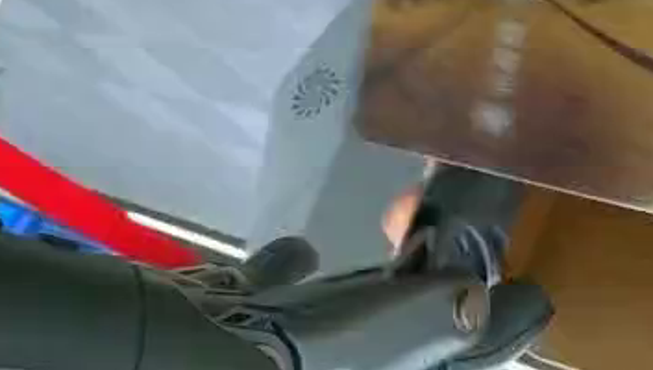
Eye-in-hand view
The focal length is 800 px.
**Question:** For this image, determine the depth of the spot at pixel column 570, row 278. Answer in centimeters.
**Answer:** 18.1 centimeters

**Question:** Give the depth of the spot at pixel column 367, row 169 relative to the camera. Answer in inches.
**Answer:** 47.3 inches

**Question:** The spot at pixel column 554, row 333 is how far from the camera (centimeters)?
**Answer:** 17.7 centimeters

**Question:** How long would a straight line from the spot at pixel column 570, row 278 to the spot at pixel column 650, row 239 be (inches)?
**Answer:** 0.8 inches

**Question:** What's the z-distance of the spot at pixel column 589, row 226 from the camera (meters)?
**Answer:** 0.184 meters

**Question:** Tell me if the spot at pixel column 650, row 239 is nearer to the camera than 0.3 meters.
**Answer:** yep

